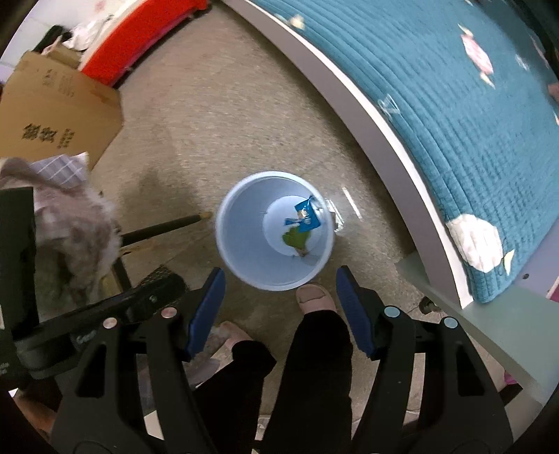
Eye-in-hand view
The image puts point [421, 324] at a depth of 6.7 cm.
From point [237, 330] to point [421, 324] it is 76.7 cm.
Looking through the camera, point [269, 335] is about 70.5 cm away.
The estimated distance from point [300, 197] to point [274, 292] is 33.3 cm.
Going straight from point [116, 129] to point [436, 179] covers 137.9 cm.
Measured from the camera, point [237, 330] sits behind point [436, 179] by 48.5 cm.
